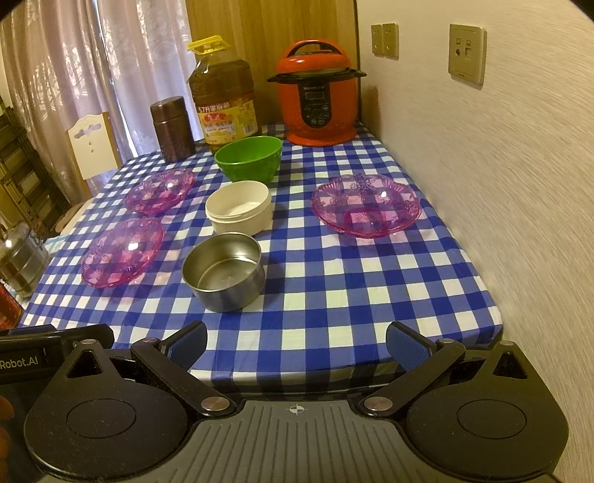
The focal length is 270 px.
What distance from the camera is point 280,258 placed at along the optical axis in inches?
16.41

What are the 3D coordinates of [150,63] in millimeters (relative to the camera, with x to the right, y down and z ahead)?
(-903, -1200, 1227)

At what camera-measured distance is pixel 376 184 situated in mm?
519

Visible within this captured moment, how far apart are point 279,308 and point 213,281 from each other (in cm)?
11.1

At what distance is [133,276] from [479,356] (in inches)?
19.13

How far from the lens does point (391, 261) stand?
0.387m

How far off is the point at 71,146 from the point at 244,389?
1.901m

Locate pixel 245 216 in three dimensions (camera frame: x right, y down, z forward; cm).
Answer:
(-8.0, -6.4, 42.7)

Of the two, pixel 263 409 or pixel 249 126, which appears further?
pixel 249 126

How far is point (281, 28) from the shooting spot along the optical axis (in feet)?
2.033

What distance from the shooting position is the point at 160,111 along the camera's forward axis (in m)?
0.655

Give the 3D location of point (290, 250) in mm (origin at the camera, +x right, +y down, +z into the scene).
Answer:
(-9, -11, 426)

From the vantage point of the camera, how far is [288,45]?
2.177 ft

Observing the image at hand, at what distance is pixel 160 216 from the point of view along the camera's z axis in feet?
1.808

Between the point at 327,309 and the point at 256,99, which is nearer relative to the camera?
the point at 327,309

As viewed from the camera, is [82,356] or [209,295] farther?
[209,295]

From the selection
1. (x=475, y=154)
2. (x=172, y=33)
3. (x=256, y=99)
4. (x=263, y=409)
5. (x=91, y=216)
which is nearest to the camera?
(x=263, y=409)

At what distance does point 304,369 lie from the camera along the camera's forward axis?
0.287 metres

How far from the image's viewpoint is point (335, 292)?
1.175ft

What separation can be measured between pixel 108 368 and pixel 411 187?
0.566 m

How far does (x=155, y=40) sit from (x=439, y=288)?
1.882 meters

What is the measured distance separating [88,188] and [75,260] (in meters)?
1.416

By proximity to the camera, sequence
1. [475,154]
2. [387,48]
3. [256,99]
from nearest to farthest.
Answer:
1. [475,154]
2. [387,48]
3. [256,99]
